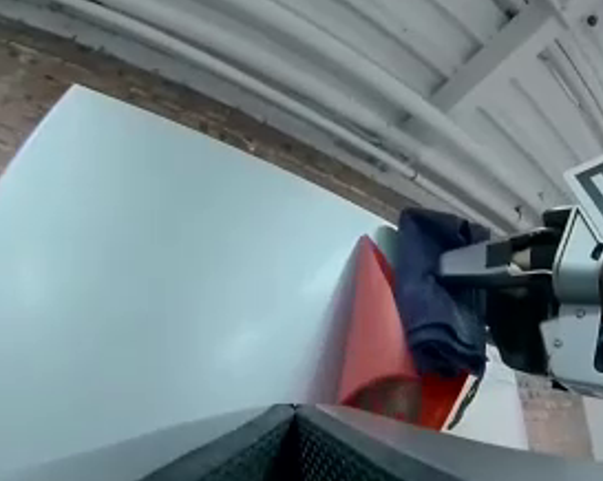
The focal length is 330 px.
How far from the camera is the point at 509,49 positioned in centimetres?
123.9

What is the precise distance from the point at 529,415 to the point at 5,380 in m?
2.050

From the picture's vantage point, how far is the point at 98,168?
0.586 feet

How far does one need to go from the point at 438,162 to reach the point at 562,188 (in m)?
1.435

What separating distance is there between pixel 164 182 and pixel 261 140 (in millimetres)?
1176

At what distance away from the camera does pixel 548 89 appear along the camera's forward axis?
5.053 feet

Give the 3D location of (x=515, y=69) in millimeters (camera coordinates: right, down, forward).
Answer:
(971, -773, 1279)

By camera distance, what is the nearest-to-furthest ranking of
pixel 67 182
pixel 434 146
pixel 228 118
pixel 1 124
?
pixel 67 182
pixel 1 124
pixel 228 118
pixel 434 146

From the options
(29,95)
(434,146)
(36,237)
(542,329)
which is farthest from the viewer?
(434,146)

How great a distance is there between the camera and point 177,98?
3.832ft

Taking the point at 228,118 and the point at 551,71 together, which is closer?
the point at 228,118

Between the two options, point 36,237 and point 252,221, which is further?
point 252,221

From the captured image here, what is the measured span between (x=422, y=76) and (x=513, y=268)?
165.7 centimetres

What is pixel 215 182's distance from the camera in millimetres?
225

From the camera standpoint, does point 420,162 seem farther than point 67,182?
Yes

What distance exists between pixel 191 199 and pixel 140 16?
114.6 centimetres

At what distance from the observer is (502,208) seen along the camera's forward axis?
69.28 inches

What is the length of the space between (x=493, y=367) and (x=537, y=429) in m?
1.744

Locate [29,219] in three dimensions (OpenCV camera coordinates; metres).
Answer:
(-0.139, -0.011, 0.142)

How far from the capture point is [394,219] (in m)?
1.572

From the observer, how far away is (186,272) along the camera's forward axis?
18.1 centimetres

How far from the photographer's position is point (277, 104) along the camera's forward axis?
1.264m

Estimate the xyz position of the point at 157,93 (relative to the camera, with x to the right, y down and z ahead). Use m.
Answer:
(-0.530, -0.549, 1.124)
